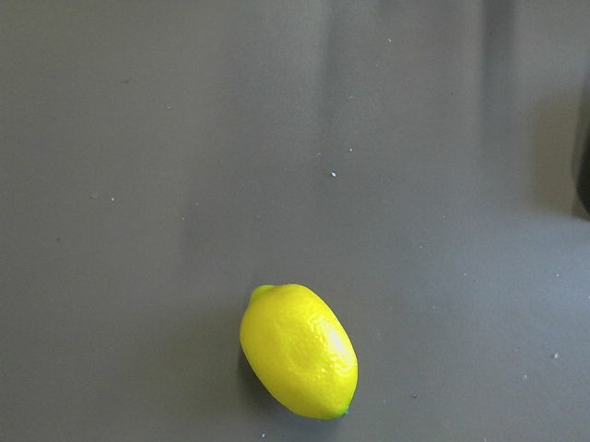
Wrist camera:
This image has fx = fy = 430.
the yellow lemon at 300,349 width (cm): 5.9
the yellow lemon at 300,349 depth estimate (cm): 24.4
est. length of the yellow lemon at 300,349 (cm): 9.3
